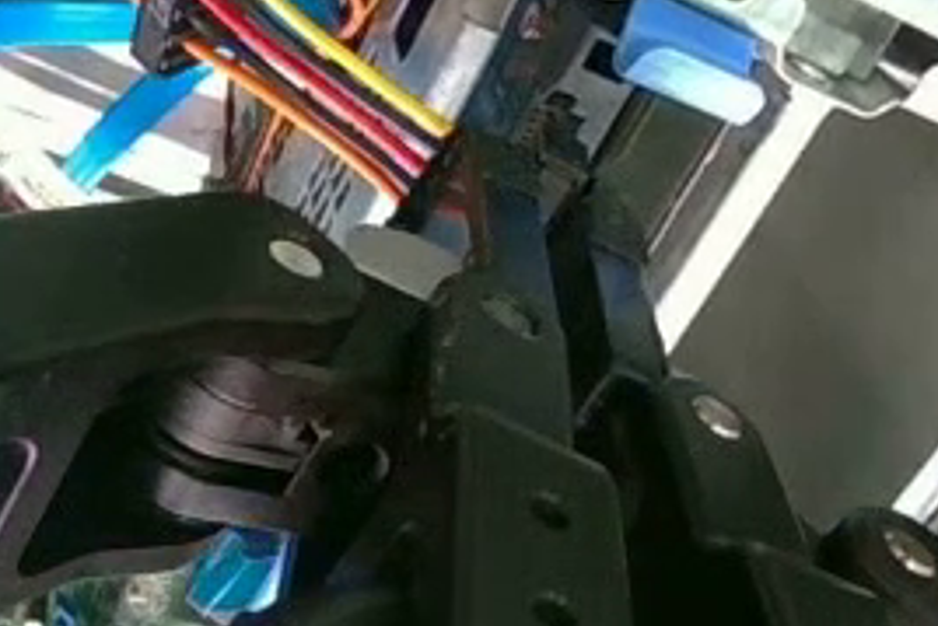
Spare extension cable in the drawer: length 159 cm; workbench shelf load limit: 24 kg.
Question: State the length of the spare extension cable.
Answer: The spare extension cable is 159 cm long.

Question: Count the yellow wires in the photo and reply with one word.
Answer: One

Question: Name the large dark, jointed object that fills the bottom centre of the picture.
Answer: A black mechanical gripper

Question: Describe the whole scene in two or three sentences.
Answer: A black mechanical gripper fills the lower part of the view, with round metal fasteners on its joints. Beyond it is a cluttered area of metal and electronic-looking parts with colourful wiring. A dark grey panel with pale edges lies on the right, and parts of the scene are brightly lit.

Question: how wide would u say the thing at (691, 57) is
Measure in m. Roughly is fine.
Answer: Just about 0.01m.

